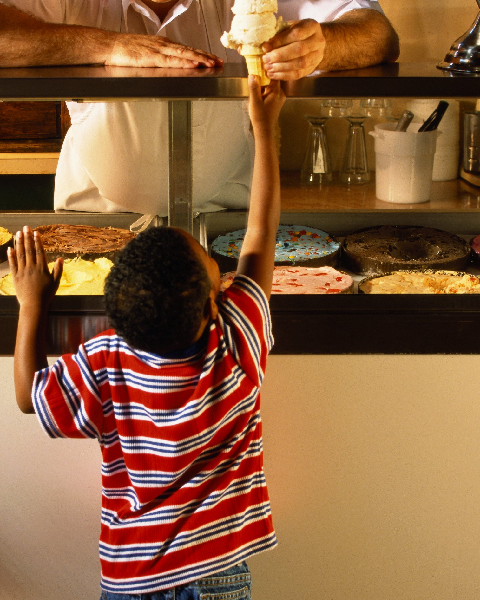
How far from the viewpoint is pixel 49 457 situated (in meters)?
1.76

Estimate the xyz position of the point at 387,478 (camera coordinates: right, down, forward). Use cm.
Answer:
(23, 28, 179)

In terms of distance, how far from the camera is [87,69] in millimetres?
1684

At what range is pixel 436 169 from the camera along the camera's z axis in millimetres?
3515

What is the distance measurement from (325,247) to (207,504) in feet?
1.99

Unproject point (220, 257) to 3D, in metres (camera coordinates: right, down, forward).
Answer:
(-0.03, -0.07, 1.90)

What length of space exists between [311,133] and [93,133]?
3.91 feet

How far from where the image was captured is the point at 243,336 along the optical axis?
150cm

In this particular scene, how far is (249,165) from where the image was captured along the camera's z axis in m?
2.08

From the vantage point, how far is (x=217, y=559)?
1.51 metres

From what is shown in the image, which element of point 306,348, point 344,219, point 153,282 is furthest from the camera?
point 344,219

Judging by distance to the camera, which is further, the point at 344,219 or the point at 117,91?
the point at 344,219

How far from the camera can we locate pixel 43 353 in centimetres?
161

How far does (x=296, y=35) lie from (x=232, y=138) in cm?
46

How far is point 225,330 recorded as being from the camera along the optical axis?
1484 mm

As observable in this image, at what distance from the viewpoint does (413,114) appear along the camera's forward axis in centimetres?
277

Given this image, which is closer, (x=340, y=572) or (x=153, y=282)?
(x=153, y=282)

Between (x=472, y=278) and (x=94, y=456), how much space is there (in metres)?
0.68

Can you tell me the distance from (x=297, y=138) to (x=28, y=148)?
3.00 ft

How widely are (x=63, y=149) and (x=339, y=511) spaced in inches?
35.5

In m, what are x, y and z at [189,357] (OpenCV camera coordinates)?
(-0.07, 0.07, 1.43)

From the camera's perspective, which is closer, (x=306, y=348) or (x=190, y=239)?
(x=190, y=239)

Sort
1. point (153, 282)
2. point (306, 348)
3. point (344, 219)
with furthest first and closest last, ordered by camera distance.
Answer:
1. point (344, 219)
2. point (306, 348)
3. point (153, 282)
